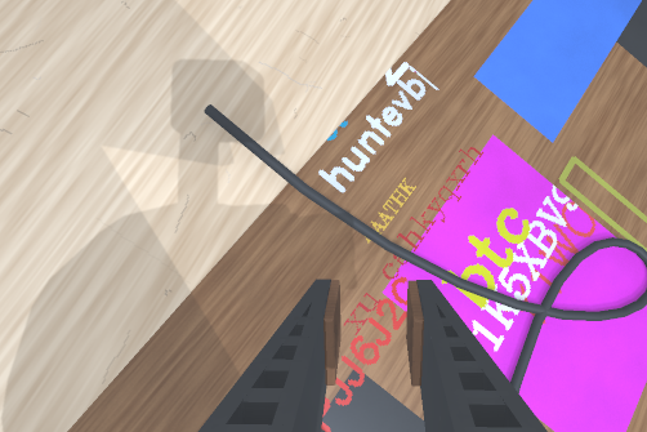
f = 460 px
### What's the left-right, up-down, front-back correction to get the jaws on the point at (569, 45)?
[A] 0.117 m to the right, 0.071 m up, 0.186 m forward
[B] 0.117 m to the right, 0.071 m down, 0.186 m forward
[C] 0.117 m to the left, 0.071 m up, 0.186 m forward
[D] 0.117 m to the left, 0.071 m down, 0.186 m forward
A

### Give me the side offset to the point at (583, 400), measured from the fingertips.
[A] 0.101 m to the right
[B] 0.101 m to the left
A

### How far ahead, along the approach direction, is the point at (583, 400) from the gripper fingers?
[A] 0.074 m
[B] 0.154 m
A

